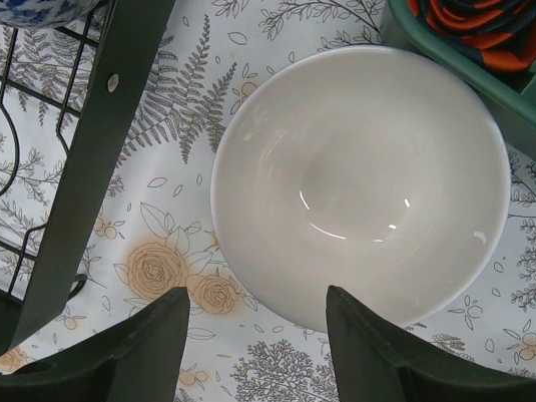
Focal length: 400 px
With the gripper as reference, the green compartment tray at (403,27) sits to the right.
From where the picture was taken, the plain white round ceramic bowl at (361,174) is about 0.216 meters away.
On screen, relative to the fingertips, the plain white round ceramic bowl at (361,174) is higher.
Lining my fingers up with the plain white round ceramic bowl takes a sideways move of 0.057 meters to the right.
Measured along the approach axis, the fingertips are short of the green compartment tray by 0.049 meters.
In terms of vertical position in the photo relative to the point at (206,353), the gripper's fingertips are further up.
